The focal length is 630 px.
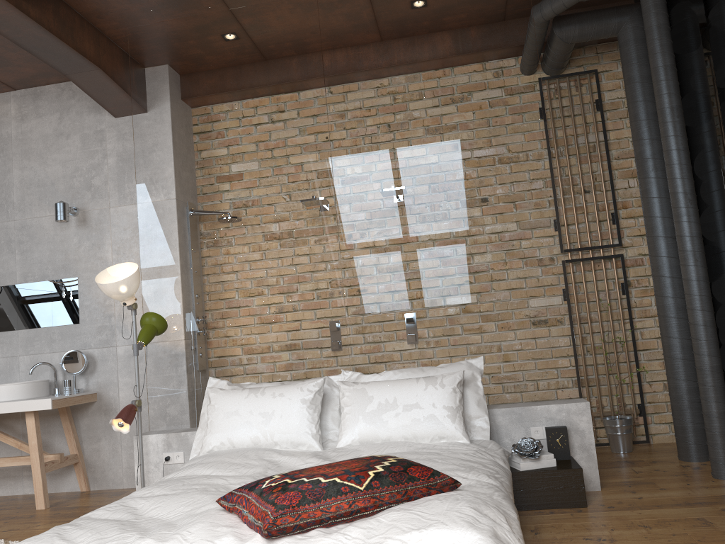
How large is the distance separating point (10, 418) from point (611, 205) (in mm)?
5069

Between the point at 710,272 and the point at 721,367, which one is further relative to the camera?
the point at 710,272

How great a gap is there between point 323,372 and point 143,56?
2.60 meters

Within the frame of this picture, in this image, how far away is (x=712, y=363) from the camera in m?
3.59

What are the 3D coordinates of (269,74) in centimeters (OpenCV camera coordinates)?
(-64, -136, 433)

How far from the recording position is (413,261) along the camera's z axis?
13.3 ft

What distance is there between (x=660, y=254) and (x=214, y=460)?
3.09 meters

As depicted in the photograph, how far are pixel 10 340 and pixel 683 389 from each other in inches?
200

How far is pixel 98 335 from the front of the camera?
5040 millimetres

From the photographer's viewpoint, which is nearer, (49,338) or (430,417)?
(430,417)

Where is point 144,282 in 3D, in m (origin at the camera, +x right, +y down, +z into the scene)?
(-1.51, 0.07, 4.33)

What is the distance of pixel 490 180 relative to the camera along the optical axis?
4018 mm

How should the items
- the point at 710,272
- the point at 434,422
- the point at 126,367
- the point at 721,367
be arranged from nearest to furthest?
the point at 434,422
the point at 721,367
the point at 710,272
the point at 126,367

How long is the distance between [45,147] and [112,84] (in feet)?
3.39

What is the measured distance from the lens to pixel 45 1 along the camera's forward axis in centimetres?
395

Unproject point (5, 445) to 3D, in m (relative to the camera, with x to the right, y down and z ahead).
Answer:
(-2.89, 1.40, 5.08)

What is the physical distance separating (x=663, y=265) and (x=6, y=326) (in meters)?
5.05

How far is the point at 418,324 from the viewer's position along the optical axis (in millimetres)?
4001

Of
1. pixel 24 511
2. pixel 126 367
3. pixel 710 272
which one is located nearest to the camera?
pixel 710 272

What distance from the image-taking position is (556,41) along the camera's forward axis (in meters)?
4.51

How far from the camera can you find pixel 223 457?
127 inches

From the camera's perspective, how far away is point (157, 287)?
432 cm

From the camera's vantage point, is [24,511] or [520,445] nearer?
[520,445]
